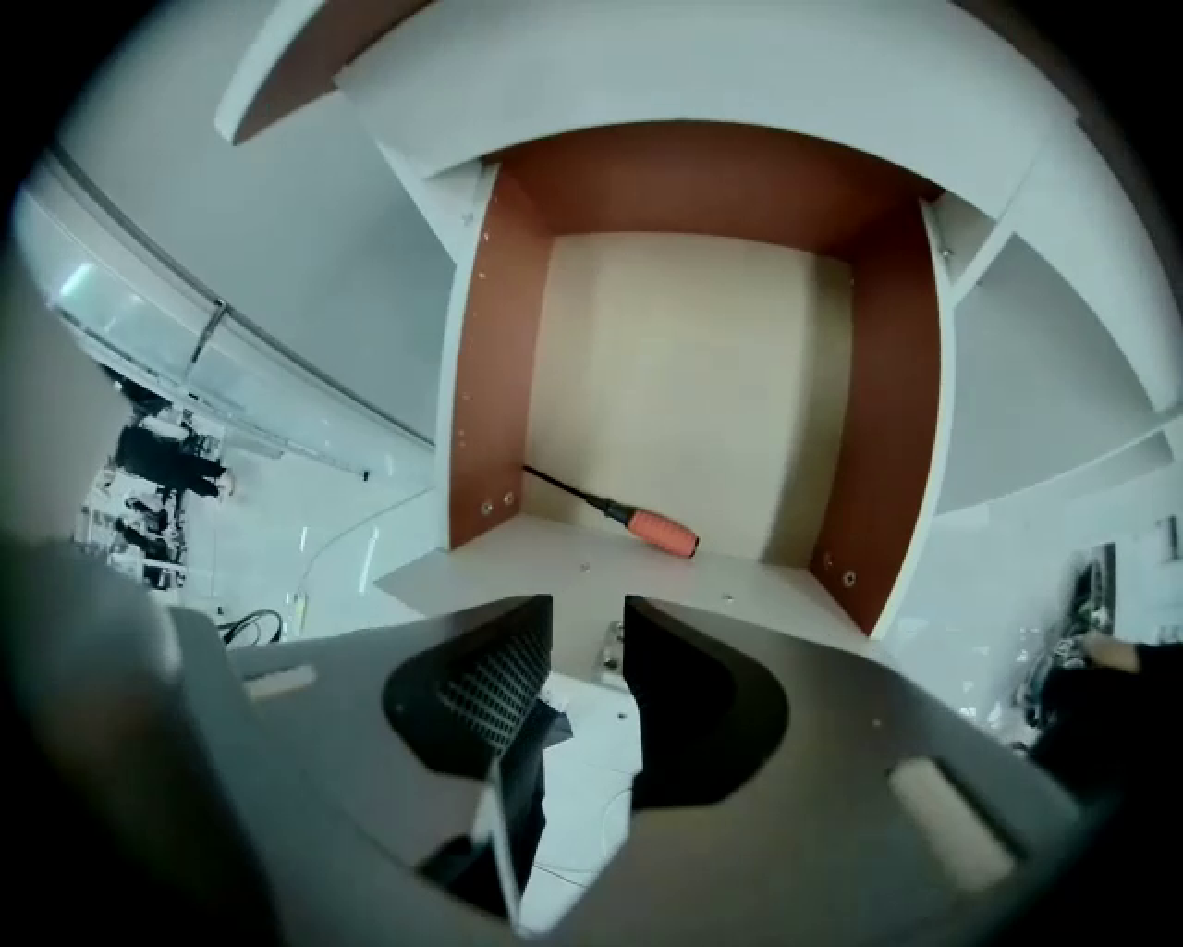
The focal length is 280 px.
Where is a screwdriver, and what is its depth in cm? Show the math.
Pixel: (620, 513)
Opposite edges: (530, 466), (695, 549)
Size in pixels = sqrt((695 - 530)^2 + (549 - 466)^2) = 185 px
Actual size ≈ 15.4 cm
Depth = focal length * actual size / size in pixels = 280 * 15.4 / 185 = 23.3 cm
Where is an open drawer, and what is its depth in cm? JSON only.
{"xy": [490, 335], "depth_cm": 18.0}
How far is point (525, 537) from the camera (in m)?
0.209
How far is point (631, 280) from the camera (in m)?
0.201
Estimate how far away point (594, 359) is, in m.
0.220
